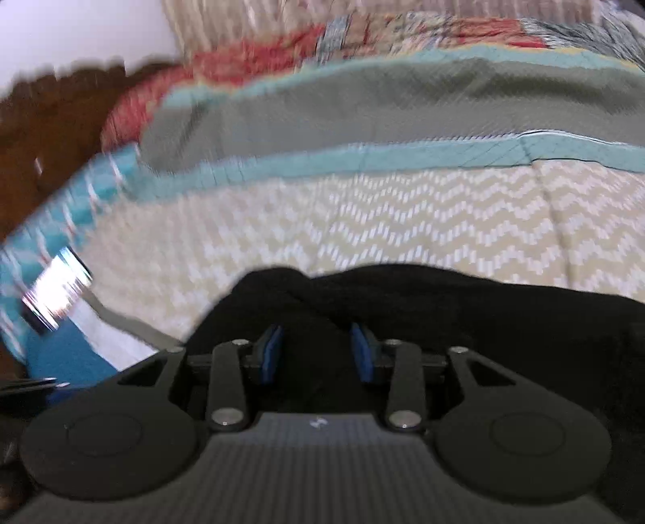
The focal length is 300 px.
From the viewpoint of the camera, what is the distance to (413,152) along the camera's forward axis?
0.360m

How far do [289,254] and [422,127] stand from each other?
0.302 meters

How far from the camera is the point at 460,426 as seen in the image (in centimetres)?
4.9

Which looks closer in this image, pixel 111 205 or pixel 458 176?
pixel 458 176

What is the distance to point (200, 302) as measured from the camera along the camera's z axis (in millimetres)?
271

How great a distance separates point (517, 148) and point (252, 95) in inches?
23.91

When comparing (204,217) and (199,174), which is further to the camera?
(199,174)

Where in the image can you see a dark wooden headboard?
[48, 121]

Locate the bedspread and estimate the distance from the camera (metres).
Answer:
(403, 218), 0.269 metres

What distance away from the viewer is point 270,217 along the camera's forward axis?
1.139ft

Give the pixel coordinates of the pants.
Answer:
[464,306]

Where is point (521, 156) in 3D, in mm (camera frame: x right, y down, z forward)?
(240, -116, 274)

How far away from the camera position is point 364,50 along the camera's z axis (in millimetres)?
679

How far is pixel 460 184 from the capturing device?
0.278m

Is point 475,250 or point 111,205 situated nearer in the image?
point 475,250

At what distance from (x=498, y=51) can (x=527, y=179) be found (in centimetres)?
37.5

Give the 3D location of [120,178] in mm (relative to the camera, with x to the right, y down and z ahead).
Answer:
(-497, -199, 637)

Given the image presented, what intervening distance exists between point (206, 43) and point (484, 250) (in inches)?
57.73

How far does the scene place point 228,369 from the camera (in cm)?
7.6

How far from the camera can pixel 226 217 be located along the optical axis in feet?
1.250
